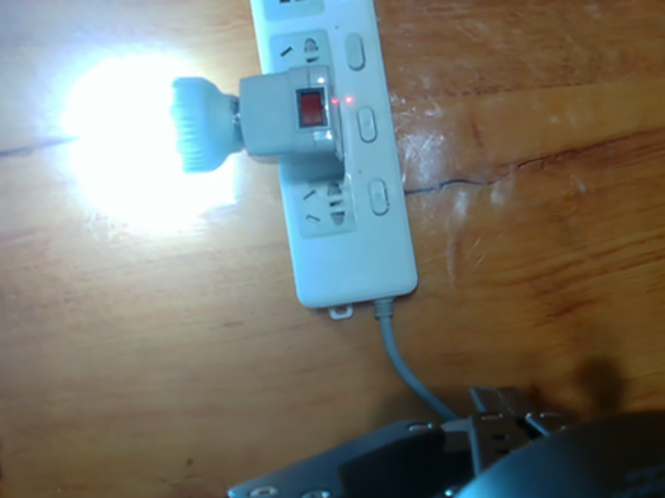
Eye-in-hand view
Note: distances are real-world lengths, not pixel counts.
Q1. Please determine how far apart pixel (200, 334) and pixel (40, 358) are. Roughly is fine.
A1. 100 mm

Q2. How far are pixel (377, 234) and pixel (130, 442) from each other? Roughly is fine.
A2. 199 mm

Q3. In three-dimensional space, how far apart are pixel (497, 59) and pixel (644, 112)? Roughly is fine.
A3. 96 mm

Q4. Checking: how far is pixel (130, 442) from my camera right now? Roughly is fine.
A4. 431 mm

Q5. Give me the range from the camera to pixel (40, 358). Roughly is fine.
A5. 437 mm

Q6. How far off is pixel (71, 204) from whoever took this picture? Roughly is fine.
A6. 438 mm

